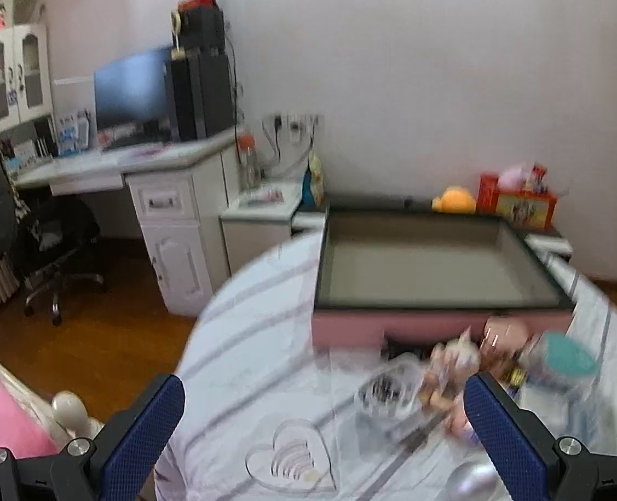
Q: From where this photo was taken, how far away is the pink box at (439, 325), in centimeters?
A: 29 centimeters
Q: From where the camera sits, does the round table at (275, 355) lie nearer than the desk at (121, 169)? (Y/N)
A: Y
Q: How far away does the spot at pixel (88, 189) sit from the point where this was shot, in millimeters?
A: 1212 millimeters
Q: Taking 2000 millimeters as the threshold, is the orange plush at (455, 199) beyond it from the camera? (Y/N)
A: N
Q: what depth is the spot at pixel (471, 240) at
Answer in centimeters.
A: 49 centimeters
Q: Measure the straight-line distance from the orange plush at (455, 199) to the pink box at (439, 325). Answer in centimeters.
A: 105 centimeters
